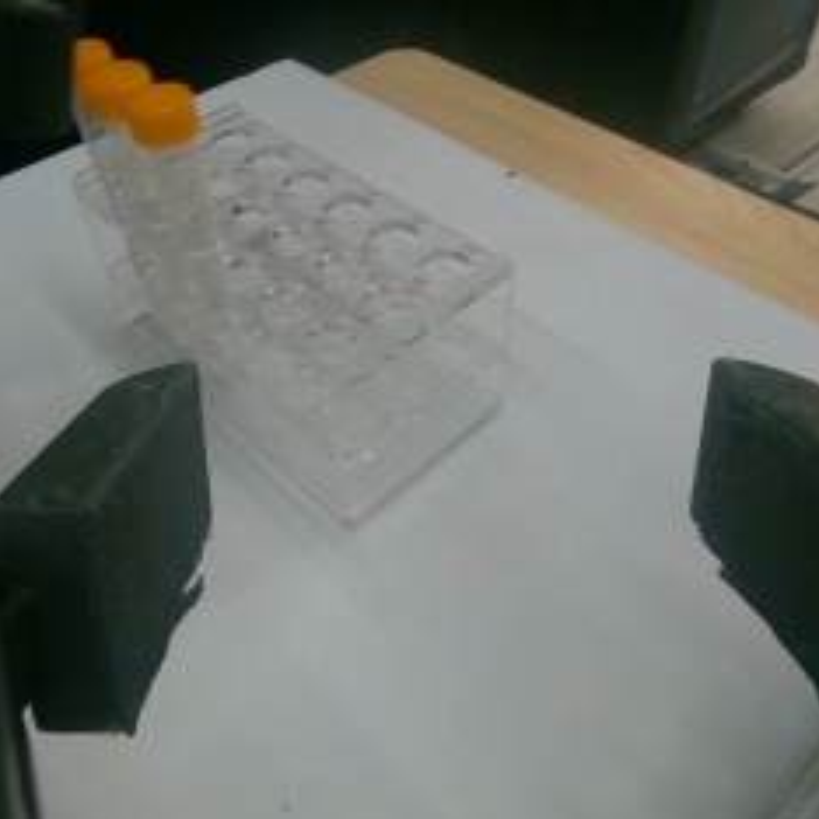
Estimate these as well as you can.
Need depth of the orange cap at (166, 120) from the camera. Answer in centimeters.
22.1 centimeters
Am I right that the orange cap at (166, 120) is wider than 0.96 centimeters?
Yes
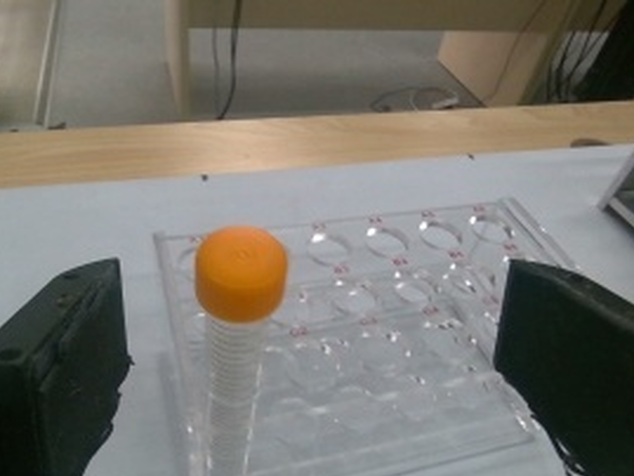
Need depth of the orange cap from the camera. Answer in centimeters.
11.3 centimeters
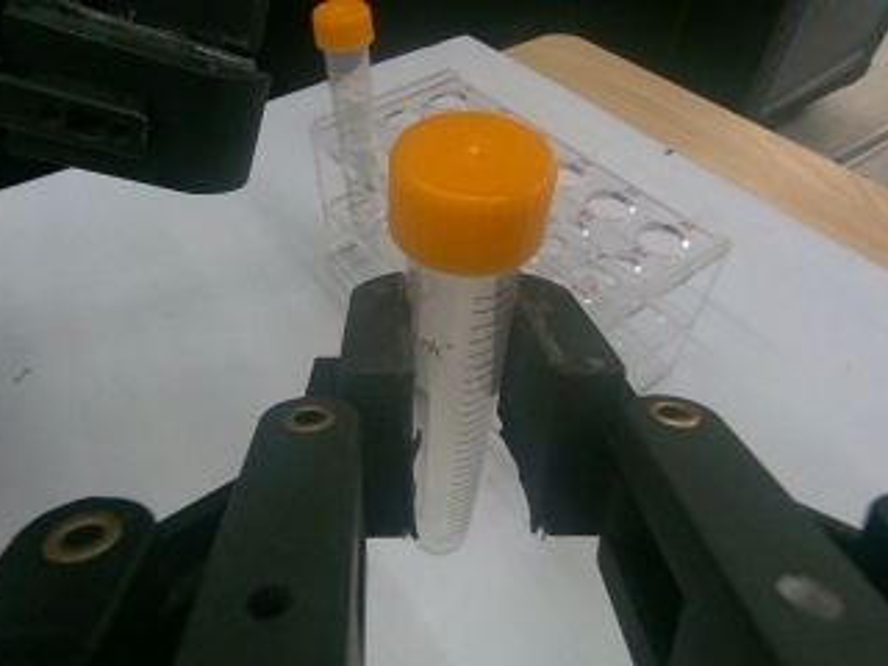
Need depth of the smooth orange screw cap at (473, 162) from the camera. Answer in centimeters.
6.6 centimeters
